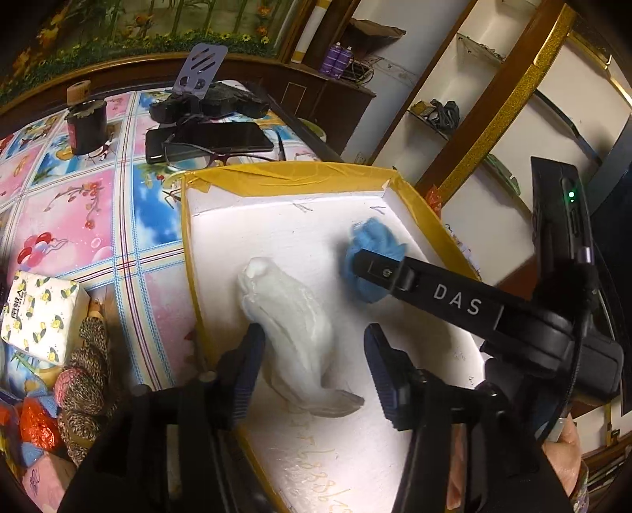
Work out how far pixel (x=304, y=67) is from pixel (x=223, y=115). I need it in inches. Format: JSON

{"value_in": 45.8}

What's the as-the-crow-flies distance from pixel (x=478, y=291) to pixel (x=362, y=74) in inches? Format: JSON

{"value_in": 65.3}

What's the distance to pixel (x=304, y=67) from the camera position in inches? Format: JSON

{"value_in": 41.1}

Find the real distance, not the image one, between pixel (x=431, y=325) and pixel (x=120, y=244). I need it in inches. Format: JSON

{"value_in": 11.0}

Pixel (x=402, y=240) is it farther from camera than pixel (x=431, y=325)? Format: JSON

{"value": true}

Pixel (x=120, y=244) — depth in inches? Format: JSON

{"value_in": 5.7}

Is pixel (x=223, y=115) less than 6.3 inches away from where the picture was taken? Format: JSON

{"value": false}

